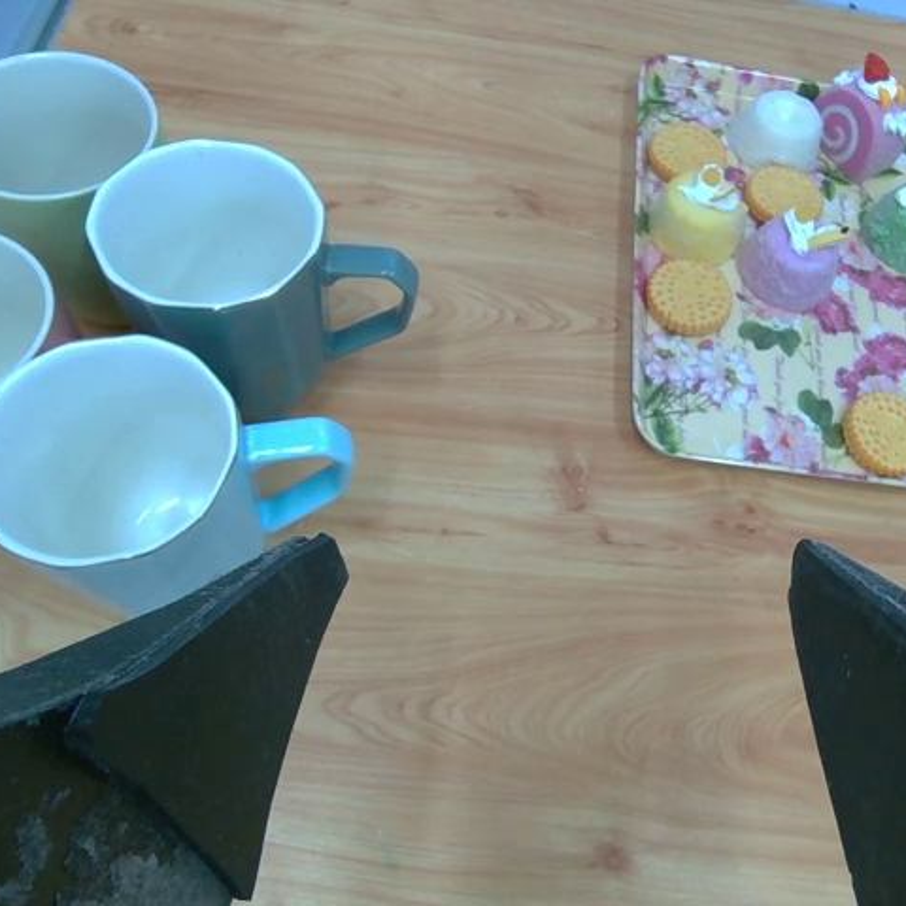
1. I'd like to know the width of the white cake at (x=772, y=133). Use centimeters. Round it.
6 centimeters.
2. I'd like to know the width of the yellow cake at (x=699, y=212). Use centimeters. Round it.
5 centimeters.
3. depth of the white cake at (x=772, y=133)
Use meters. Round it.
0.50 meters.
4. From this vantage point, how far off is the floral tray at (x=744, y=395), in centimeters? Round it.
44 centimeters.
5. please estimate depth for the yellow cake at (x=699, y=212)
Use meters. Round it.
0.45 meters.
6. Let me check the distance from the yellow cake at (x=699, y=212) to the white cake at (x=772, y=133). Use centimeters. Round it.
9 centimeters.
